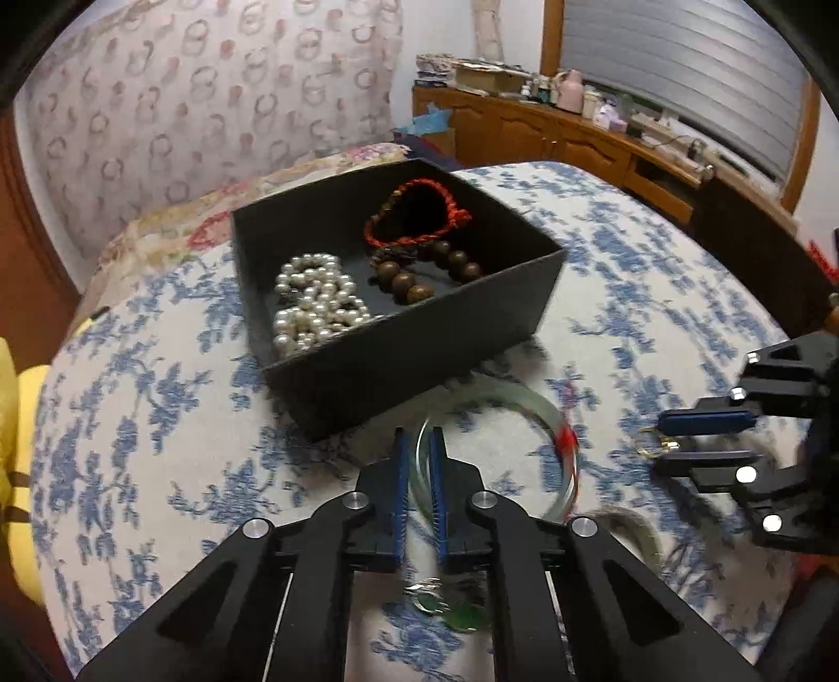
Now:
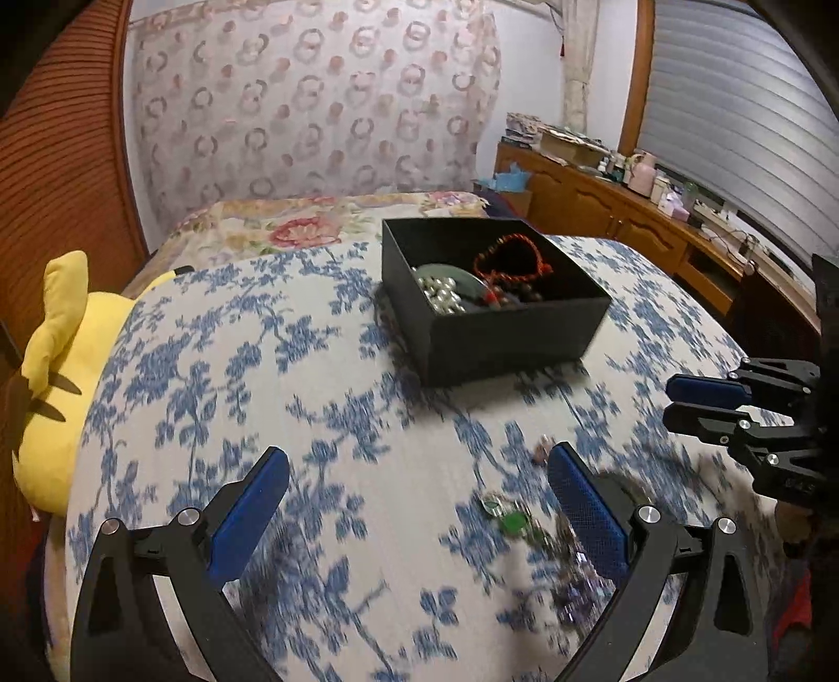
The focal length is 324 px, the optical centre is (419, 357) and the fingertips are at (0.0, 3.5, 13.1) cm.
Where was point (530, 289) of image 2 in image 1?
[448, 248]
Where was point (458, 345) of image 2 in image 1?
[335, 380]
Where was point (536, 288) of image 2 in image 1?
[456, 245]
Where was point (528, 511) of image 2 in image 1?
[480, 594]
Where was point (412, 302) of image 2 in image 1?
[257, 334]
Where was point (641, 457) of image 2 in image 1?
[636, 463]
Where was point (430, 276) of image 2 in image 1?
[298, 271]
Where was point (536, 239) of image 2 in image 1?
[444, 180]
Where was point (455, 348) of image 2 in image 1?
[333, 384]
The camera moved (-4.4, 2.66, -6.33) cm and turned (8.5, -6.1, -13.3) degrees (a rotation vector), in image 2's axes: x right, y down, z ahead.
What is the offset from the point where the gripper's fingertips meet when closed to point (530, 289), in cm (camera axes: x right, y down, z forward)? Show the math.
Same point in image 1: (448, 248)
Lens distortion: too large to triangulate
Estimated depth ≈ 25.9 cm
Right of the camera ≈ 9.5 cm
Down from the camera ≈ -5.7 cm
From the fingertips = (right, down, depth) − fingertips = (9.5, -5.7, 25.9) − (0.0, 3.5, 13.1) = (9.5, -9.2, 12.8) cm
Between the fingers? no
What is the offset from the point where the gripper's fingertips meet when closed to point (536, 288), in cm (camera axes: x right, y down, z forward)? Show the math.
Same point in image 1: (456, 245)
Lens distortion: too large to triangulate
Estimated depth ≈ 25.8 cm
Right of the camera ≈ 10.0 cm
Down from the camera ≈ -5.8 cm
From the fingertips = (right, down, depth) − fingertips = (10.0, -5.8, 25.8) − (0.0, 3.5, 13.1) = (10.0, -9.3, 12.7) cm
Between the fingers? no
